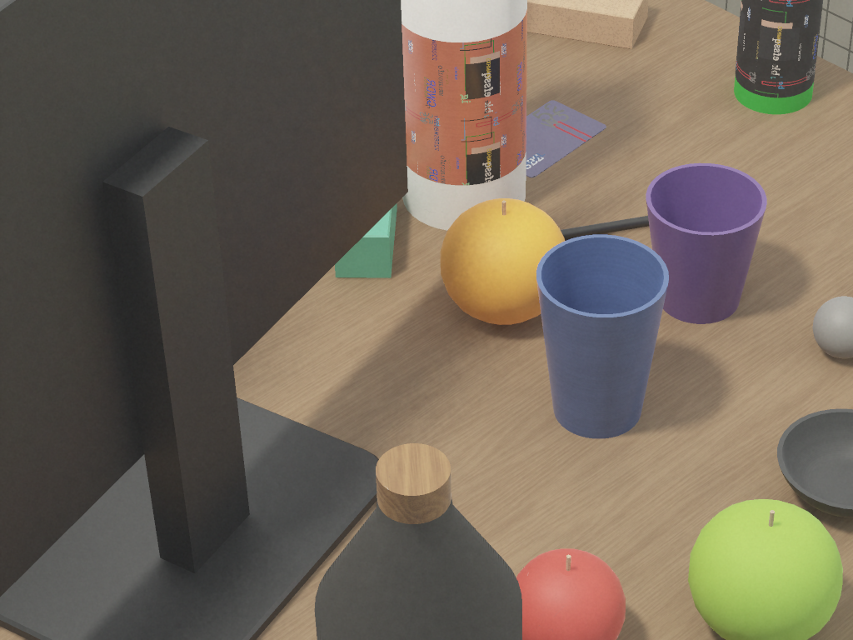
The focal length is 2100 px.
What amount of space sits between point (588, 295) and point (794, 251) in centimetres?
20.6

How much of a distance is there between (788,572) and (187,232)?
36.4cm

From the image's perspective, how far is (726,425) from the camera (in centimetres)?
130.6

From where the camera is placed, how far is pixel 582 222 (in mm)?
1469

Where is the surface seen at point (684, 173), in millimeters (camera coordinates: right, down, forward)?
(169, -96, 1377)

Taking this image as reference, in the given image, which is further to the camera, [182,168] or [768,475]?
[768,475]

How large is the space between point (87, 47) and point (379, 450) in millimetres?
387

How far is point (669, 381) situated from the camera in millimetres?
1339

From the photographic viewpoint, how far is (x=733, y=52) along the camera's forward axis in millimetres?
1629

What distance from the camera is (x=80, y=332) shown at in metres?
1.073

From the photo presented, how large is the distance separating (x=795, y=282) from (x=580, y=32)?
330 mm

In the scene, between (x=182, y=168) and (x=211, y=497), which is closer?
(x=182, y=168)

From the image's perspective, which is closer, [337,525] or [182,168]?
[182,168]

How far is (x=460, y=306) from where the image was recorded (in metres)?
1.366

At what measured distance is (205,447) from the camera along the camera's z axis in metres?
1.170

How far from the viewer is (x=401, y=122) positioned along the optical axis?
4.291 feet

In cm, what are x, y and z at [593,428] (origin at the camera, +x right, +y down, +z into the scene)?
(10.3, 6.7, 129.3)
